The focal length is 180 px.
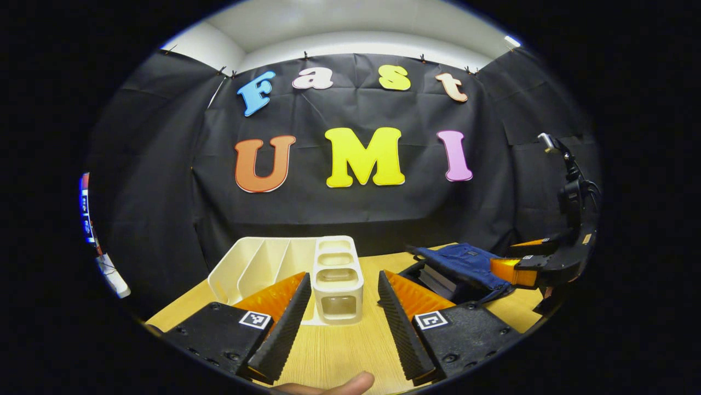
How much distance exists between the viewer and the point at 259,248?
39.8 cm

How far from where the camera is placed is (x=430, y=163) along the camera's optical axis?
2.364 ft

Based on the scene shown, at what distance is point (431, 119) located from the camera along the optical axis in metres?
0.707

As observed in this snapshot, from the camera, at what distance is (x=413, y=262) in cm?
59.5

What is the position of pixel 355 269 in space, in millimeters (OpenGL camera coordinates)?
(12, -154, -315)

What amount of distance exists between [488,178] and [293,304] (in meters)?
0.993

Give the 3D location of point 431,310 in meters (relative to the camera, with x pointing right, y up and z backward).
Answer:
(0.047, -0.071, -0.071)

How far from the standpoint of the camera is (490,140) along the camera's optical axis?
0.672 metres

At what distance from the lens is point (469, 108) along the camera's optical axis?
68.2 centimetres

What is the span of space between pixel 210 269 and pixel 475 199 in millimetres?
1425

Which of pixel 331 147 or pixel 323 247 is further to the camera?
pixel 331 147

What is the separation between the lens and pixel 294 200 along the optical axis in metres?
0.706

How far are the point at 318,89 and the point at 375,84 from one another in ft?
0.995

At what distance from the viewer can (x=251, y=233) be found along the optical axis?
26.32 inches

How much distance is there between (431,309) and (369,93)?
940 millimetres

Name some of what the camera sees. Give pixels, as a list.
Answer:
- bookshelf (285, 269)
- worktop (339, 351)
- schoolbag (465, 266)

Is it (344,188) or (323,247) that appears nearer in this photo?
(323,247)
